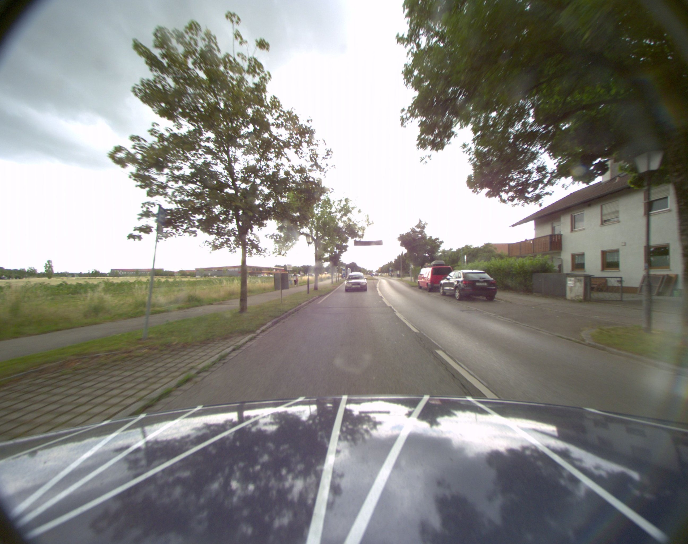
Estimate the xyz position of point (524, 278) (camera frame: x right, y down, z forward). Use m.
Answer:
(10.91, 0.21, 14.75)

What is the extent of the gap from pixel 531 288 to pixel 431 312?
8757mm

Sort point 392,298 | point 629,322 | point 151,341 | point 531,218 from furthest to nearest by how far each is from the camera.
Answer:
point 531,218
point 392,298
point 629,322
point 151,341

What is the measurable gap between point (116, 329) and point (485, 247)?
127 ft

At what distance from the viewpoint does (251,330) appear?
6638 millimetres

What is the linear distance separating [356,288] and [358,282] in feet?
1.83

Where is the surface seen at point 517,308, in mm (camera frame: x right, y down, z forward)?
(7582, 1472, 10640)

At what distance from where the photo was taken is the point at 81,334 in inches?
259

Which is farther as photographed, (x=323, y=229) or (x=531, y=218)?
(x=531, y=218)

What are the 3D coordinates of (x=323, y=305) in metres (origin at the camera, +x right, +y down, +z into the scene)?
(-1.10, 1.54, 12.05)

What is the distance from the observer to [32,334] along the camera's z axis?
6.22 metres

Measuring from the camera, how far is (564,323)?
7478mm

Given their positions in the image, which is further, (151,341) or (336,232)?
(336,232)

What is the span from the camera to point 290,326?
299 inches

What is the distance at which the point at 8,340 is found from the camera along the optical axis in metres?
5.71

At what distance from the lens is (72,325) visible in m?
7.18

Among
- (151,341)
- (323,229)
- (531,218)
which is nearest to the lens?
(151,341)

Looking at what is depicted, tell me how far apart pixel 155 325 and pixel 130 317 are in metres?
2.32

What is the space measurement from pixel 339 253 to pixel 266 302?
1600cm

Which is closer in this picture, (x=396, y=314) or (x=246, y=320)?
(x=246, y=320)

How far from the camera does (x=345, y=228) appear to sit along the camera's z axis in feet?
58.7

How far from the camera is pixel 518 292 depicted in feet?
53.5

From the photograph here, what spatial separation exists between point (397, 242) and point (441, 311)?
17548 mm
